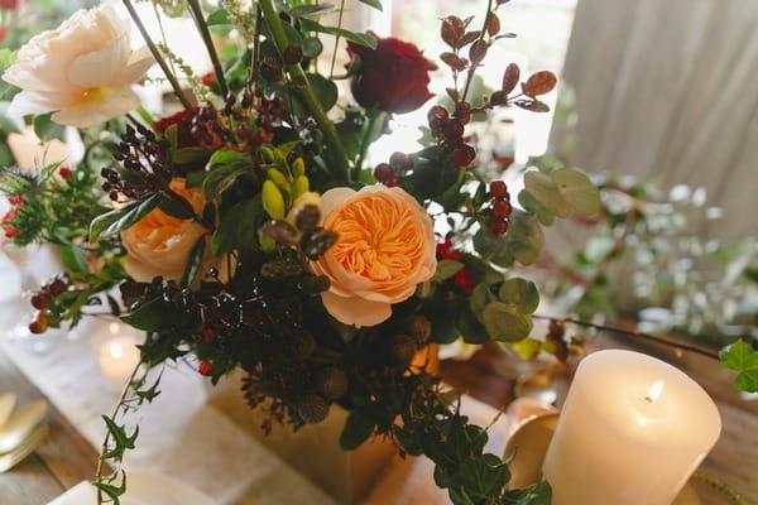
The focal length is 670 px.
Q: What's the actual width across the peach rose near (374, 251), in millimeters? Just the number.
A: 89
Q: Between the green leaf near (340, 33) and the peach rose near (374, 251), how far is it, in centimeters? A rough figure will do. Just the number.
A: 16
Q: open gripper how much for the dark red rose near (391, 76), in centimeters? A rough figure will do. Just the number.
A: 7
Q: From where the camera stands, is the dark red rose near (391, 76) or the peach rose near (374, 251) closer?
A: peach rose
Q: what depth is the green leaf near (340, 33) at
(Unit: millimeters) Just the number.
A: 470
